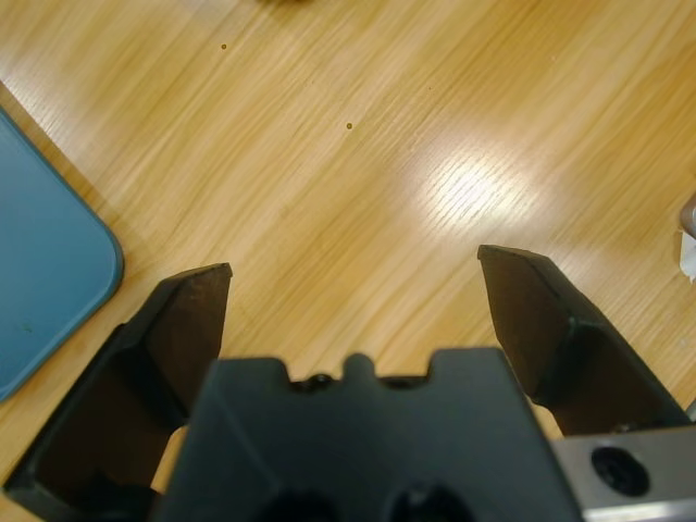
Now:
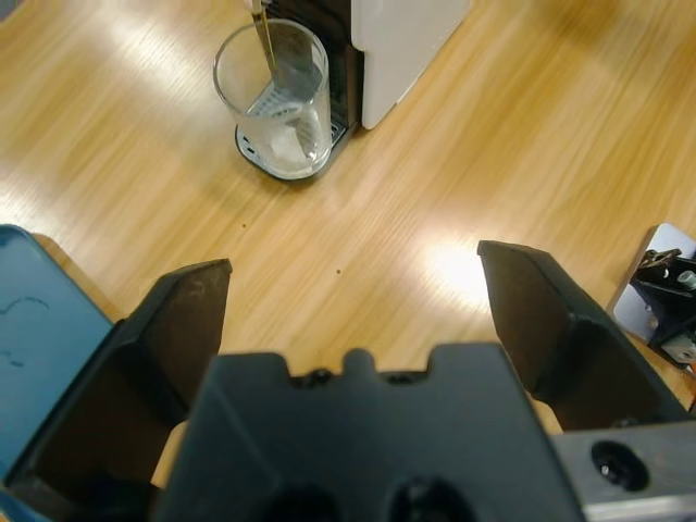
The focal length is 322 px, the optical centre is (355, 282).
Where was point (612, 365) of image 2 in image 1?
on the gripper
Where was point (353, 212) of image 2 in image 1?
[377, 40]
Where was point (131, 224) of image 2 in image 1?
[74, 38]
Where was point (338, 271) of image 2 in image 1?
[349, 125]
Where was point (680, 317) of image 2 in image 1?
out of view
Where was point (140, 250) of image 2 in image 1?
[86, 74]
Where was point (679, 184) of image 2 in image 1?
out of view
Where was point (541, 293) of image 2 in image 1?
on the gripper
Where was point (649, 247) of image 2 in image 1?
out of view
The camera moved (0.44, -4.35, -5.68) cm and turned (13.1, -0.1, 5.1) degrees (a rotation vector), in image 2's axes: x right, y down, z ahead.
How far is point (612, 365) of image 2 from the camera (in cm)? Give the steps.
In image 1: it moves with the camera, so can't triangulate
Estimated depth: about 6.8 cm
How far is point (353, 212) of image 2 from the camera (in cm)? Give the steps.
In image 1: (377, 40)
Lens distortion: small
Without the rotation = (377, 40) rotated by (-13.1, 0.1, -5.1) degrees = (359, 139)
Parallax in y = 139 - 212 = -73 px
Pixels from centre = 139 - 282 = -143 px
Depth = (focal length * move down - pixels from centre * move ahead) / parallax = (322 * (-4.35) - (-143) * (-5.68)) / (-73) = (-1400.7 - 812.24) / (-73) = -2212.94 / (-73) = 30.3 cm
